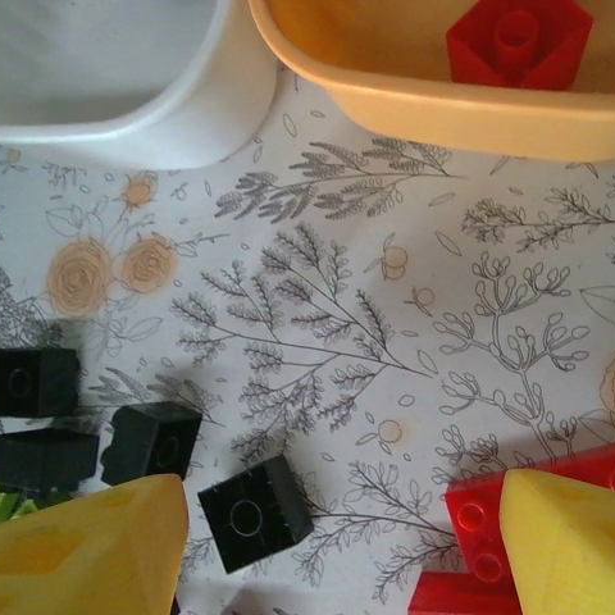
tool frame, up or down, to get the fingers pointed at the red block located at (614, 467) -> down
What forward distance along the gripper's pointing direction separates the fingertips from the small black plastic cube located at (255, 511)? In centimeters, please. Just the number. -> 6.6
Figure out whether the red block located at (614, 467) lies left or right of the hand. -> right
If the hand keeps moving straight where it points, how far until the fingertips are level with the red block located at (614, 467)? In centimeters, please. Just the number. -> 4.9
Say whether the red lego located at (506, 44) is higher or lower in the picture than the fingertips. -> Higher.
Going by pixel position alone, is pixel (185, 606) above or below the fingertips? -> Below.
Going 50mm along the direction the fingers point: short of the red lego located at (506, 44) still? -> Yes.
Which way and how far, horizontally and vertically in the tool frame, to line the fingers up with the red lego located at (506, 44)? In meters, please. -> 0.055 right, 0.081 up
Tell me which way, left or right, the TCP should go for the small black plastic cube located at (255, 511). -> left
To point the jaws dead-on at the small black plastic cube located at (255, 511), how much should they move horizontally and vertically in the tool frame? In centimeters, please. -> 3.1 left, 7.5 down
